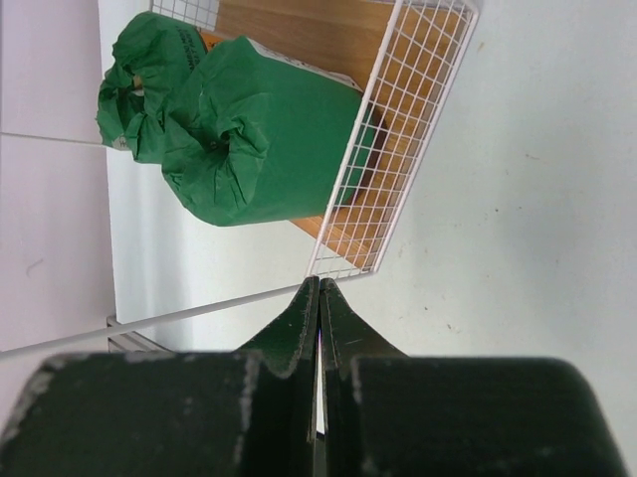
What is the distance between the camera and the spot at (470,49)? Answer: ~249 mm
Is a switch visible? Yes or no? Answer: no
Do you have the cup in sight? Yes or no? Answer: no
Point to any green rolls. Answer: (264,149)
